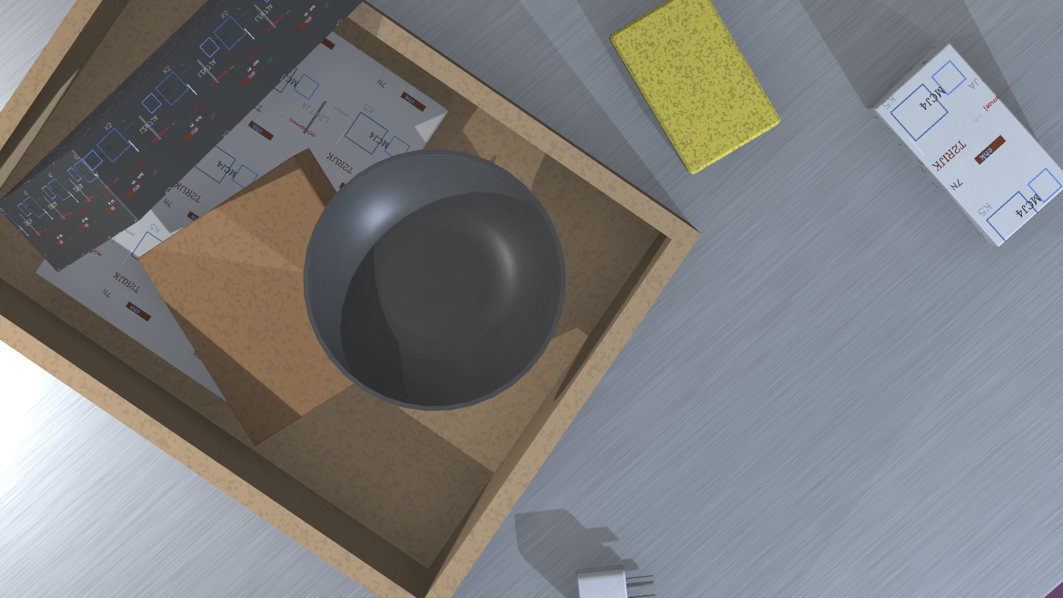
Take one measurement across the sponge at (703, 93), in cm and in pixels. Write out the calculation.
Real span ≈ 10.5 cm
Edges: (653, 9), (736, 148)
Apparent span = √((736 - 653)² + (148 - 9)²) = 162 px
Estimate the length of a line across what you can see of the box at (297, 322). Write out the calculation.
Real span ≈ 14.3 cm
Edges: (222, 202), (341, 392)
Apparent span = √((341 - 222)² + (392 - 202)²) = 224 px
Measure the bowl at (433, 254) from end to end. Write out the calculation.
Real span ≈ 16.3 cm
Edges: (429, 149), (439, 410)
Apparent span = √((439 - 429)² + (410 - 149)²) = 261 px
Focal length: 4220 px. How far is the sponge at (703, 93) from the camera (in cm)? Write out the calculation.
Distance = focal length · real span / apparent span = 4220 · 10.5 / 162 = 273.5 cm
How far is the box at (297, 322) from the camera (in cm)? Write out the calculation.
Distance = focal length · real span / apparent span = 4220 · 14.3 / 224 = 269.4 cm
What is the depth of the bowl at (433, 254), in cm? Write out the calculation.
Distance = focal length · real span / apparent span = 4220 · 16.3 / 261 = 263.5 cm
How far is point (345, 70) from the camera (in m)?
2.748
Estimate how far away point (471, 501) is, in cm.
279.0
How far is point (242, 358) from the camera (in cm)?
272.0
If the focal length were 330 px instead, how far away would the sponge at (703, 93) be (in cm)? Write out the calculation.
Distance = focal length · real span / apparent span = 330 · 10.5 / 162 = 21.4 cm
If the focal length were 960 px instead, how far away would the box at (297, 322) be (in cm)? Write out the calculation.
Distance = focal length · real span / apparent span = 960 · 14.3 / 224 = 61.3 cm
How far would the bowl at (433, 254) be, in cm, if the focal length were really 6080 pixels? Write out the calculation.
Distance = focal length · real span / apparent span = 6080 · 16.3 / 261 = 379.7 cm
